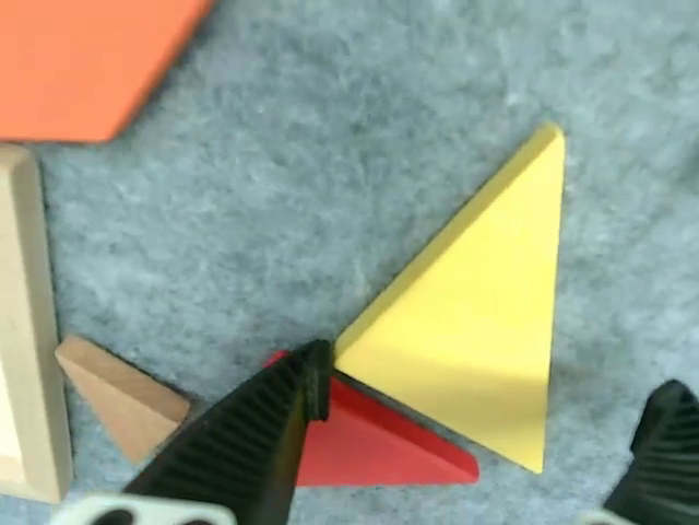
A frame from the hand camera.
Relative to the camera, is the spot at (13,314) farther off than the spot at (575,471)? True or false?
false
What's the camera depth reading for the spot at (356,384)?
13.0 centimetres
What's farther from the viewpoint: the spot at (410,119) or the spot at (109,412)?
the spot at (109,412)
What distance is there between the spot at (293,175) and the spot at (94,382)?
7.5 centimetres
If I'm looking through this camera, how far away is the spot at (293,175)?
9.7 centimetres
Guess how far the spot at (94,382) is from the lens.
12.3 centimetres
How far is the spot at (356,384) away from the spot at (410,119)?
7.1 centimetres
